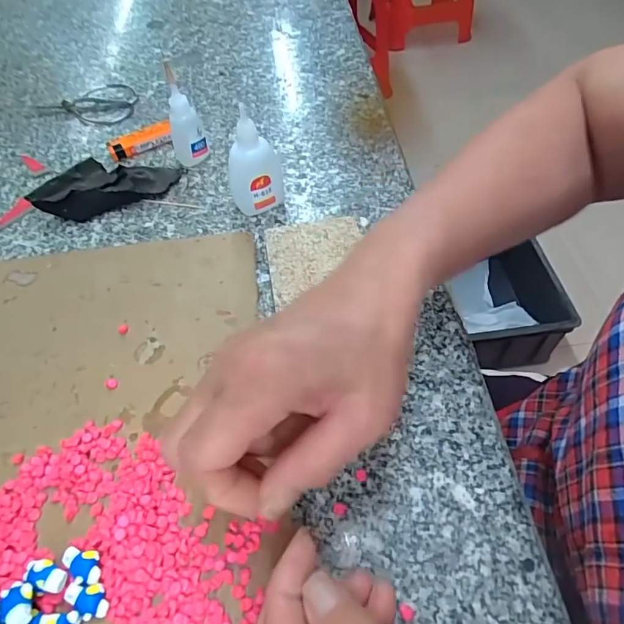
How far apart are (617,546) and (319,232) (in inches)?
10.23

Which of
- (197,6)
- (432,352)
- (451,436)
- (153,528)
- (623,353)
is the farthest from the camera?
(197,6)

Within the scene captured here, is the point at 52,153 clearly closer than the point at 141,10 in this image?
Yes

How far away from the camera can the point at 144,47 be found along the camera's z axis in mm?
595

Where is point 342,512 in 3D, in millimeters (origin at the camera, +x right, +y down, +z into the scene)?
(17, 112, 252)

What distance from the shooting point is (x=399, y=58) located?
1978 millimetres

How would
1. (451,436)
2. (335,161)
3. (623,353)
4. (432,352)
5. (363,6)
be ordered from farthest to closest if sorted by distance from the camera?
(363,6), (335,161), (432,352), (451,436), (623,353)

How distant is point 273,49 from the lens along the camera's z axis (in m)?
0.572

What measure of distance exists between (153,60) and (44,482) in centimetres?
52.0

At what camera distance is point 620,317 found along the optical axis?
211 millimetres

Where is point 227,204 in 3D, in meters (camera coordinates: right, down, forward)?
(-0.075, -0.096, 0.407)

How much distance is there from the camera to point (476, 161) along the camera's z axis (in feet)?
0.861

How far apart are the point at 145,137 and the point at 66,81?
19.6 cm

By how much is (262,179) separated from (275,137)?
0.113 metres

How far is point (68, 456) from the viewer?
268 mm

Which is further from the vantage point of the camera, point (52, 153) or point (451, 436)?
point (52, 153)

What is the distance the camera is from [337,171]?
42.6 cm

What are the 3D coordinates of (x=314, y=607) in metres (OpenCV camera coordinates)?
(0.001, 0.112, 0.172)

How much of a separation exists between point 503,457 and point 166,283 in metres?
0.264

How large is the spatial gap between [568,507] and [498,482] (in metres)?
0.041

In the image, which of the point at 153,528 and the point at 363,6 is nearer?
the point at 153,528

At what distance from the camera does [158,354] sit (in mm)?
315

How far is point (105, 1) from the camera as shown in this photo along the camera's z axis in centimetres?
68.8
